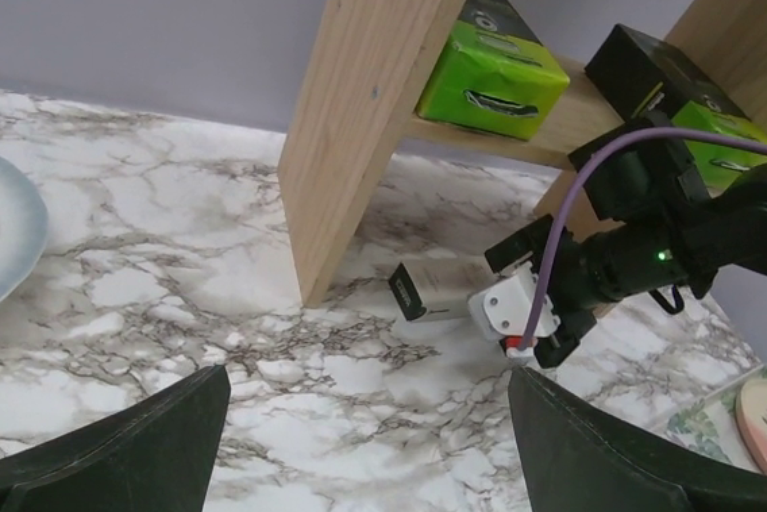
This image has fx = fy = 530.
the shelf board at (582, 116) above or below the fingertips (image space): Above.
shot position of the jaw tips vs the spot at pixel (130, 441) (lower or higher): Higher.
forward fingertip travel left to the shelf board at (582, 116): 0.371 metres.
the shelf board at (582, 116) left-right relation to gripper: Right.
